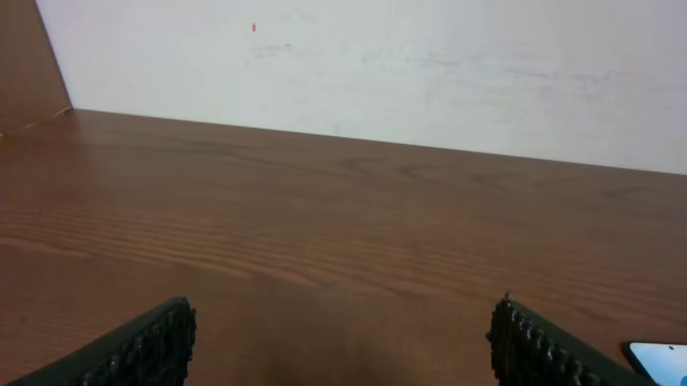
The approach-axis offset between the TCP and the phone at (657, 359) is 116 millimeters.
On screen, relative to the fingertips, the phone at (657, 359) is lower.
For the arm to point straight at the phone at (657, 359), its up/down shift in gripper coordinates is 164 millimeters down.
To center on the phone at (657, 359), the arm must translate right.
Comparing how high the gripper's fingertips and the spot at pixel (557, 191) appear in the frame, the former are lower.
